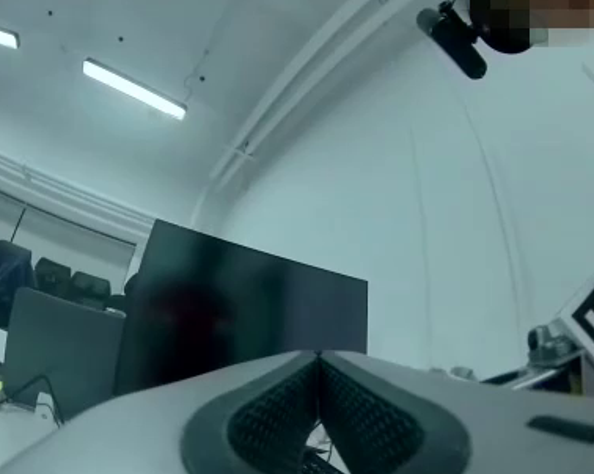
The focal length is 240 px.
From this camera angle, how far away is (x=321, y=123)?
75.31 inches

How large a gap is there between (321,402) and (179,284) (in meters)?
0.424

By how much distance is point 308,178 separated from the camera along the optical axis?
176.3 centimetres

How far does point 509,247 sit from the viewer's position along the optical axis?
0.566 metres

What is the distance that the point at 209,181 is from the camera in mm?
3320

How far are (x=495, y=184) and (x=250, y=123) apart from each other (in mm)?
2162

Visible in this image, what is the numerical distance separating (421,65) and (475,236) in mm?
1131

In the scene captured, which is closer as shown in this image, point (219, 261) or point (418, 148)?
point (219, 261)

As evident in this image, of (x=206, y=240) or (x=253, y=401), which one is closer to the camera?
(x=253, y=401)

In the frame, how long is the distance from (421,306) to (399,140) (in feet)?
2.713

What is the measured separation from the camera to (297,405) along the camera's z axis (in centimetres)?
8.4

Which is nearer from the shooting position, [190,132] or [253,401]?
[253,401]

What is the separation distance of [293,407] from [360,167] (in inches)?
53.00

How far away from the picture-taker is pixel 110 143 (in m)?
2.748

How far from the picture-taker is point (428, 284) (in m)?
0.762

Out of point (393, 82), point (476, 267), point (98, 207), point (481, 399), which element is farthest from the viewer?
point (98, 207)

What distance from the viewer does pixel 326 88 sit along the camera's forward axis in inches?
81.72

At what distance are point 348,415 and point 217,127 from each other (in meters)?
3.317

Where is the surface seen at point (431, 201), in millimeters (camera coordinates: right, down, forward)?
(534, -140, 852)

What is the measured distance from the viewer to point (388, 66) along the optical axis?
137.4 centimetres

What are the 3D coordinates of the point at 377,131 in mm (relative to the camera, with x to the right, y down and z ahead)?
(470, -623, 1263)

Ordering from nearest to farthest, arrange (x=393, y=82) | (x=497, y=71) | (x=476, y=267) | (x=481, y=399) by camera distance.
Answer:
(x=481, y=399), (x=476, y=267), (x=497, y=71), (x=393, y=82)

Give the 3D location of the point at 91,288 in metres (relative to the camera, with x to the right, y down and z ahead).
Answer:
(-1.822, 0.462, 1.730)
